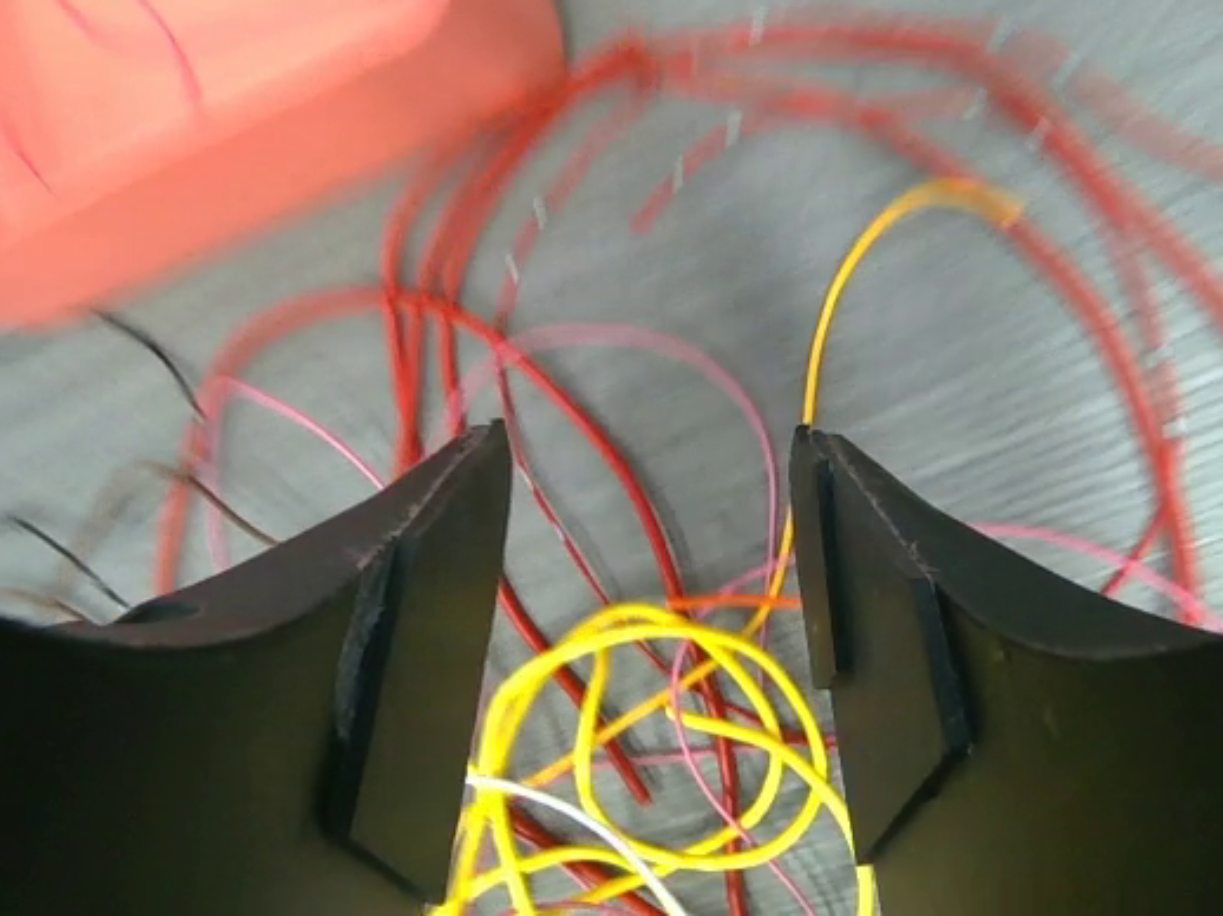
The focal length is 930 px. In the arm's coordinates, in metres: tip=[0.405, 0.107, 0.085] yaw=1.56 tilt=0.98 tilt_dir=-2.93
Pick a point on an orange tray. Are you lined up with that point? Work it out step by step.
Orange tray: at (201, 1)
Where the gripper would land, going straight down: (744, 447)
Gap right in the picture ≈ -0.151 m
Gap up in the picture ≈ 0.120 m
Picture right, in the arm's axes = (cos(yaw), sin(yaw)) = (cos(1.56), sin(1.56)) = (0.011, 1.000)
Picture up, in the arm's axes = (-sin(yaw), cos(yaw)) = (-1.000, 0.011)
Move = gap right · picture right + gap up · picture up = -0.151 · (0.011, 1.000) + 0.120 · (-1.000, 0.011) = (-0.122, -0.150) m
New position = tip + move = (0.405, 0.107) + (-0.122, -0.150) = (0.283, -0.043) m
Length of the move = √((-0.122)² + (-0.150)²) = 0.193 m
Lined up (within 0.02 m)? 0.193 ≥ 0.02, so no
